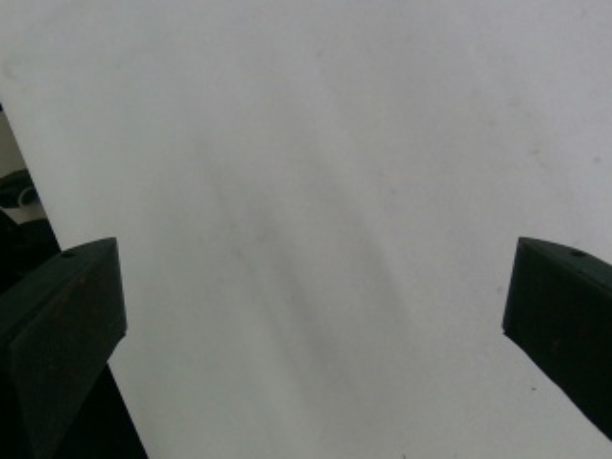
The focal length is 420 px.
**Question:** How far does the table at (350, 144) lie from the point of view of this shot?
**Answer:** Roughly 17.5 cm from the viewpoint.

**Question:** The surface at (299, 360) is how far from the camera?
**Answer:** The depth is 17.6 cm.

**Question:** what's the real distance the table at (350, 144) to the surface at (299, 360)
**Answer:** Around 9.3 cm.

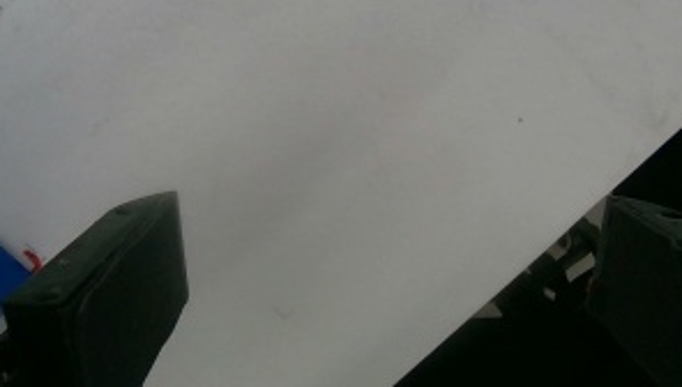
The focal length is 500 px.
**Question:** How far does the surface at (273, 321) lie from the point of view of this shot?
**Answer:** Roughly 21.6 cm from the viewpoint.

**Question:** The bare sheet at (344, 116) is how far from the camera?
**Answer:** The depth is 20.5 cm.

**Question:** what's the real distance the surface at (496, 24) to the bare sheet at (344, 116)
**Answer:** Around 7.4 cm.

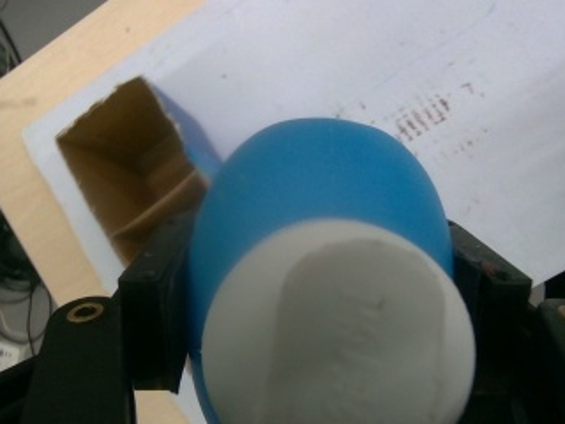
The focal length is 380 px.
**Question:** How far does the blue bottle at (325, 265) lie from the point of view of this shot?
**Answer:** Roughly 5.7 cm from the viewpoint.

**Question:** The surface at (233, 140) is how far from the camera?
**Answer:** The depth is 48.0 cm.

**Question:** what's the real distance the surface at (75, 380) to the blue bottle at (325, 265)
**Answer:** Around 3.9 cm.

